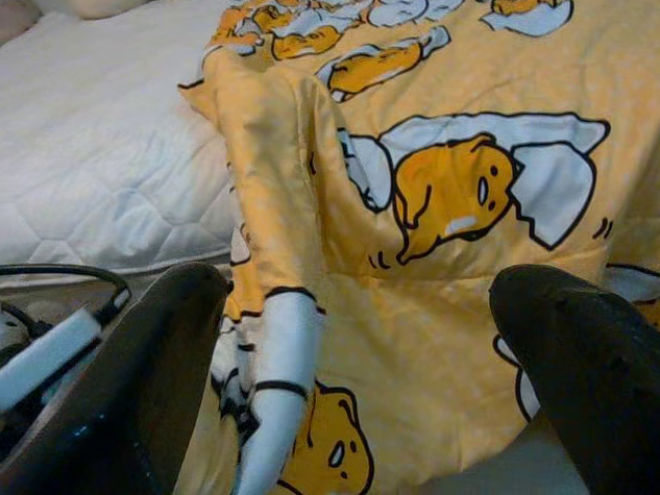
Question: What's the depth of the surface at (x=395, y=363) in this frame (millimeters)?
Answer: The depth is 498 mm.

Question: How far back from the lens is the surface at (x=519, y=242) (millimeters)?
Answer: The surface at (x=519, y=242) sits about 464 mm away.

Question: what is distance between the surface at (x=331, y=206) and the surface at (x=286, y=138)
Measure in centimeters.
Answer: They're about 8.8 cm apart.

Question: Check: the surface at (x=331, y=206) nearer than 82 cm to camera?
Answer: Yes.

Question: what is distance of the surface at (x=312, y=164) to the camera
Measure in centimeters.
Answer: The camera is 45.7 cm from the surface at (x=312, y=164).

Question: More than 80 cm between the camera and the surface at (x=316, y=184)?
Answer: No.

